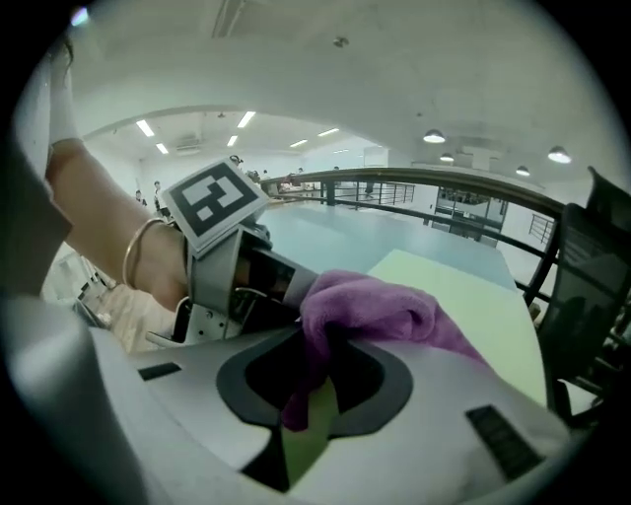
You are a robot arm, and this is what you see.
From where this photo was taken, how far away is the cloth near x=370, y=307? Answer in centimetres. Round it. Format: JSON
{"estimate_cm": 9}
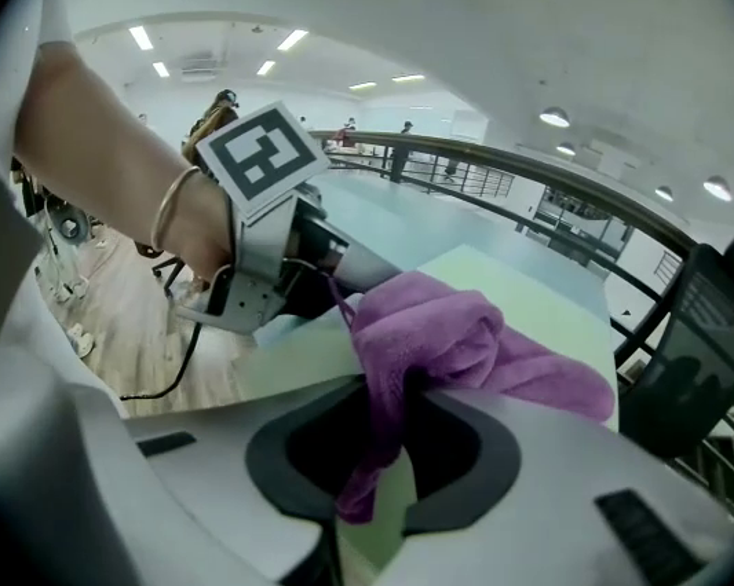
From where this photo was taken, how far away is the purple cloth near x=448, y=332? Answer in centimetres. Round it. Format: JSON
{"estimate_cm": 10}
